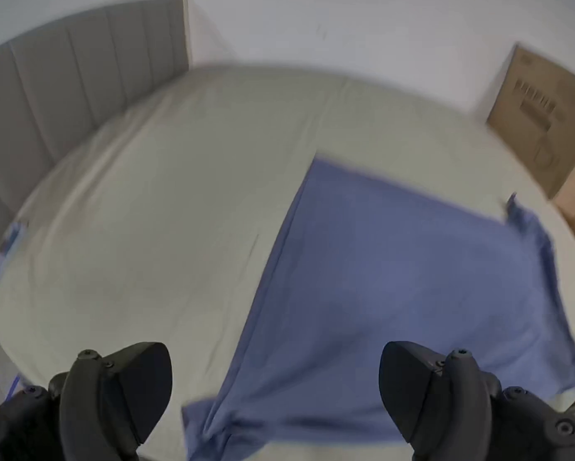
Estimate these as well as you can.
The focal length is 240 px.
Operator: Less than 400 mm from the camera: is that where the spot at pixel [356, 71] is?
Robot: no
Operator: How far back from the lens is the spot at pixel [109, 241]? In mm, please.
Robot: Close to 268 mm.
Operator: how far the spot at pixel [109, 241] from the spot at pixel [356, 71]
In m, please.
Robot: Around 1.09 m.
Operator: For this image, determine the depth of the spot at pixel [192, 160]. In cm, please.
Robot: The depth is 38 cm.
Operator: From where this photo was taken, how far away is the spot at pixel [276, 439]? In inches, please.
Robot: I'd estimate 6 in.
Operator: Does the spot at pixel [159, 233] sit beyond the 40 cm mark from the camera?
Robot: no
